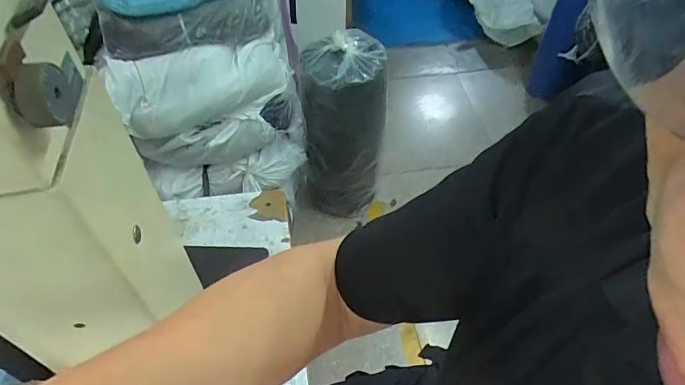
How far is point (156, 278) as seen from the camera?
20.63 inches

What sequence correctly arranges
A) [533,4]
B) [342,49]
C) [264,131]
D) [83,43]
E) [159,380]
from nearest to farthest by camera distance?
[159,380], [342,49], [264,131], [83,43], [533,4]

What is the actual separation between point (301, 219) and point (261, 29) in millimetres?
761

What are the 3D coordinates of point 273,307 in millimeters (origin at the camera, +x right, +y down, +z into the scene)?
(-49, 81, 314)

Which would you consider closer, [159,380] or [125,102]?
[159,380]

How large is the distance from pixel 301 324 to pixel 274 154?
111.6 cm

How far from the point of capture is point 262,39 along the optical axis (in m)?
1.028

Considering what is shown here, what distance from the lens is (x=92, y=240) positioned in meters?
0.344

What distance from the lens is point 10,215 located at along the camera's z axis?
1.007 feet

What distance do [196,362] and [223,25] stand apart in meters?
0.932

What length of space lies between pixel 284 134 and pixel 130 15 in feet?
1.687

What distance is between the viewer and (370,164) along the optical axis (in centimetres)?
158.6

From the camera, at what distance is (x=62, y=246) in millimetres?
343

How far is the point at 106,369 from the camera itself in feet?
0.850

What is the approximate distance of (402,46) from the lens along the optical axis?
1.724 m

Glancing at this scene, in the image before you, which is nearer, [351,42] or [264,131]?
[351,42]

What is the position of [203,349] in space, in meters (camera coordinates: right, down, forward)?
(-0.091, 0.102, 0.291)

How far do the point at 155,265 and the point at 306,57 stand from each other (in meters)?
0.767

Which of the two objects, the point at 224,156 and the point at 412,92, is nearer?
the point at 224,156

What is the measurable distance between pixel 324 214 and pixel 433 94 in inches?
27.79

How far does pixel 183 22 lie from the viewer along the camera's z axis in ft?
3.676

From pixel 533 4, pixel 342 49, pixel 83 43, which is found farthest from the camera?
pixel 533 4

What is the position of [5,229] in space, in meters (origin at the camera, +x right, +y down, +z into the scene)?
(-0.241, 0.027, 0.318)
